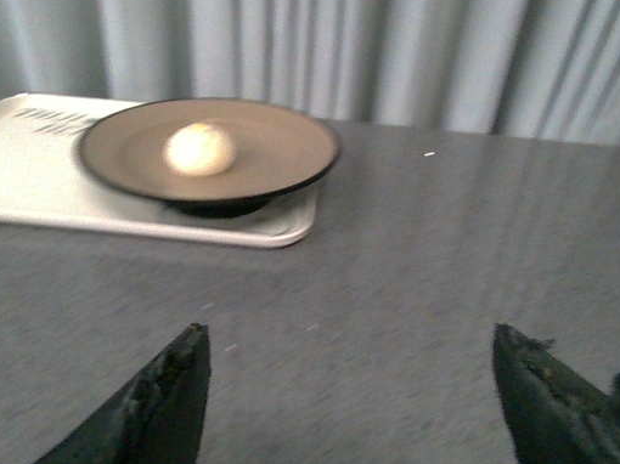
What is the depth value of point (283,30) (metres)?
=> ~0.590 metres
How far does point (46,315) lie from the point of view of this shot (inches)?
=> ~12.1 inches
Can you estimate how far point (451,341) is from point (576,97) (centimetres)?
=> ~45.8 centimetres
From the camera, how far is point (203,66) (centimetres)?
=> ~62.5 centimetres
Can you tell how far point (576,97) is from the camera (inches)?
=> ~24.1 inches
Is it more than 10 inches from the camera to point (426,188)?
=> Yes
